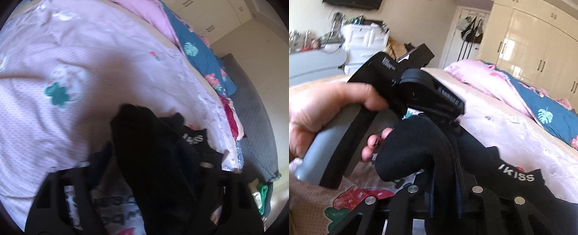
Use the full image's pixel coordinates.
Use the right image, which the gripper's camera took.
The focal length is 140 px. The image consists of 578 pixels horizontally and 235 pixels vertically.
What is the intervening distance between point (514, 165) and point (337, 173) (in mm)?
341

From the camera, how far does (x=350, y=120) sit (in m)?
0.11

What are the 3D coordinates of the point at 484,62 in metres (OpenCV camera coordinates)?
(0.495, -0.563, 1.255)

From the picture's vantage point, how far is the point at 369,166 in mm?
191

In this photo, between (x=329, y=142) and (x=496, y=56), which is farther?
(x=496, y=56)

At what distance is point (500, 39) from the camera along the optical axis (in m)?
2.01

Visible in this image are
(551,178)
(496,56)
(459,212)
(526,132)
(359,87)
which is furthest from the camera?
(496,56)

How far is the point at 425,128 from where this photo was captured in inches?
4.23

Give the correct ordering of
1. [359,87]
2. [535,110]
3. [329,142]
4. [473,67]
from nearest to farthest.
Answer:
1. [329,142]
2. [359,87]
3. [535,110]
4. [473,67]

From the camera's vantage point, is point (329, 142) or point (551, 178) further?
point (551, 178)

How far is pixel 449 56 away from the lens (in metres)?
3.22

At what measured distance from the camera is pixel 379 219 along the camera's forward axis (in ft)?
0.19

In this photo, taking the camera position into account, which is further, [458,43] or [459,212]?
[458,43]

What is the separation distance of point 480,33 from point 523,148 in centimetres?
314.3

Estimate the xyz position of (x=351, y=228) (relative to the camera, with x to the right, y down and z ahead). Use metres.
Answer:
(-0.045, 0.055, 0.045)

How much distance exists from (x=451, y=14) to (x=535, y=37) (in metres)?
1.98

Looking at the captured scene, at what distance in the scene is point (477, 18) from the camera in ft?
8.26

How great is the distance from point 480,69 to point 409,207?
116.7cm

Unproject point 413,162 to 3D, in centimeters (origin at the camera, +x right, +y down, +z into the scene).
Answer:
(-1.5, 3.2, 9.4)

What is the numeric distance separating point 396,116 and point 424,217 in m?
0.11

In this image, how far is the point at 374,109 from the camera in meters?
0.12

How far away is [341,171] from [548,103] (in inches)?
42.36

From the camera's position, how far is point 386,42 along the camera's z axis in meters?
1.41
